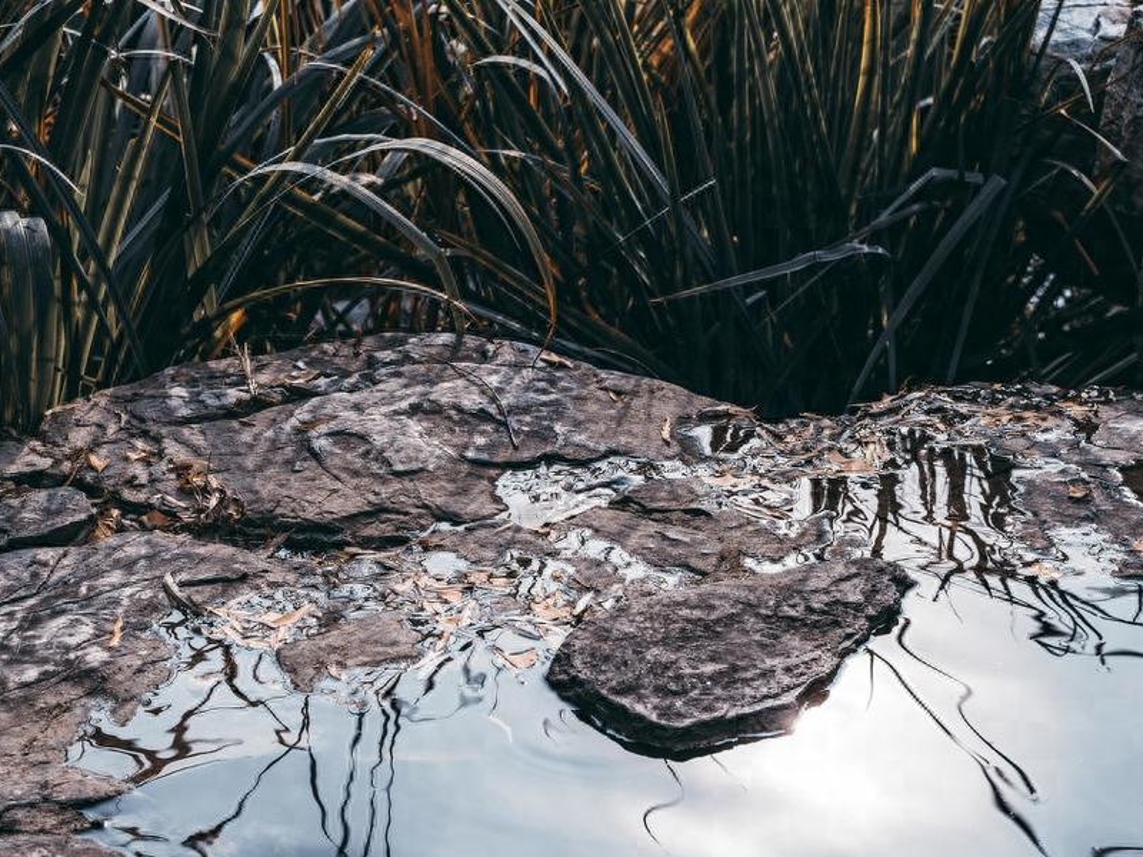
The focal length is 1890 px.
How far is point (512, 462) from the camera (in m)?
2.283
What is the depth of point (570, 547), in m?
2.128
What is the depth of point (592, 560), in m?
2.103
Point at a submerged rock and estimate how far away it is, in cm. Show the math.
Position in the image: (725, 652)
Opposite edges: (563, 696), (909, 583)
Span in the image = √((909 - 563)² + (696 - 583)²) = 364 px
Physical span ≈ 36.8 cm
Depth = focal length × physical span / span in the image = 1890 × 36.8 / 364 = 191.1 cm
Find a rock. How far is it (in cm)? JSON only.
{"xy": [352, 437], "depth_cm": 227.7}
